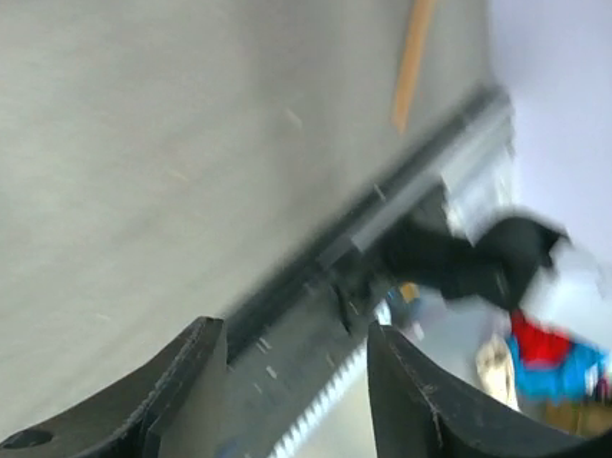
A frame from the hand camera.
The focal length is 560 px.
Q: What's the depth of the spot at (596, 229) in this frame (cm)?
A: Seen from the camera, the spot at (596, 229) lies at a depth of 76.6 cm.
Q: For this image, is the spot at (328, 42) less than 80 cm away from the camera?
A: yes
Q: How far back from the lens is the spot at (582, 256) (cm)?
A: The distance from the camera to the spot at (582, 256) comes out to 45.9 cm.
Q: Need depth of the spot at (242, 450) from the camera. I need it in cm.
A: The depth at the spot at (242, 450) is 43.3 cm.
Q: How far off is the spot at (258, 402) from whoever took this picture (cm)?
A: The range from the camera to the spot at (258, 402) is 44.0 cm.
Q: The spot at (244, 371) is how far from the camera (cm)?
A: The depth of the spot at (244, 371) is 42.3 cm.
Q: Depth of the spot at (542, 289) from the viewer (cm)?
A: The distance from the camera to the spot at (542, 289) comes out to 44.4 cm.
